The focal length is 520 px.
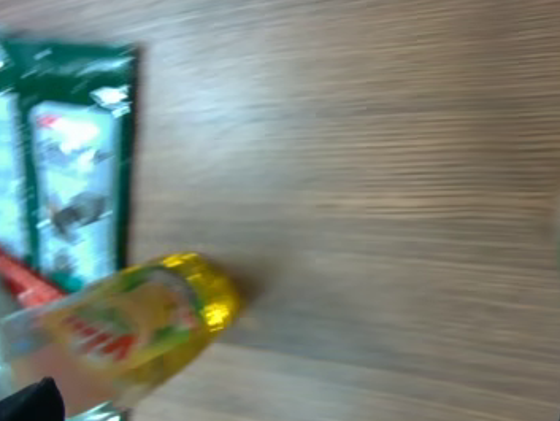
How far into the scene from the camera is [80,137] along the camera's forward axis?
315 mm

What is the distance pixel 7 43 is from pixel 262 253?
21.1 cm

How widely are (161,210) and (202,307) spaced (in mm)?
71

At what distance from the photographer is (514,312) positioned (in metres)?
0.235

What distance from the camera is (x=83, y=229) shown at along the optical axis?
0.334m

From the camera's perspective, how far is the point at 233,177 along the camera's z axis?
0.291 m

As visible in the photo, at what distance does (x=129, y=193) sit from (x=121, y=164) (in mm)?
20

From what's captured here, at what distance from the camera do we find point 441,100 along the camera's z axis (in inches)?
9.19

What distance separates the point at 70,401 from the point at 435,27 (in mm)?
221

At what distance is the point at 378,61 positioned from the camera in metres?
0.244

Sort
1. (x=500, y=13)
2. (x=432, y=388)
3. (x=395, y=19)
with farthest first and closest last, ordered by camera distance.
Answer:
(x=432, y=388)
(x=395, y=19)
(x=500, y=13)

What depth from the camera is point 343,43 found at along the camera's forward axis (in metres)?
0.249

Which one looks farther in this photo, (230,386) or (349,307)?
(230,386)

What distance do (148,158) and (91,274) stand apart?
8.7cm

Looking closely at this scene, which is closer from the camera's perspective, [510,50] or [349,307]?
[510,50]

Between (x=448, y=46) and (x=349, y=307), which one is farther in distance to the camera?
(x=349, y=307)

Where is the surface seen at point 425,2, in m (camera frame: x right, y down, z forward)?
(0.066, -0.094, 0.229)

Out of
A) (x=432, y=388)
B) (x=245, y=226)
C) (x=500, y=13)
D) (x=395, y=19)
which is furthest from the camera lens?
(x=245, y=226)

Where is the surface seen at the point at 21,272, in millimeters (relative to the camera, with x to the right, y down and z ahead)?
(-175, 42, 358)

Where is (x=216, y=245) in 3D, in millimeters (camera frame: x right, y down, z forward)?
(-37, 21, 305)

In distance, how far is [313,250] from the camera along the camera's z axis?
277 millimetres

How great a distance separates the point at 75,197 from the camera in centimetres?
33.0

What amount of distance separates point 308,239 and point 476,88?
11.3cm
